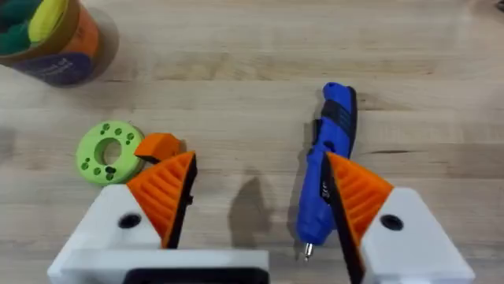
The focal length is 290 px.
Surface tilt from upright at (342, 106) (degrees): 87
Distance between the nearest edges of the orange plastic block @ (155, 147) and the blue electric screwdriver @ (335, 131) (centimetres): 16
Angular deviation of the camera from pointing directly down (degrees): 14
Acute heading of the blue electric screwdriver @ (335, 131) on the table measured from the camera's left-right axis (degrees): 75
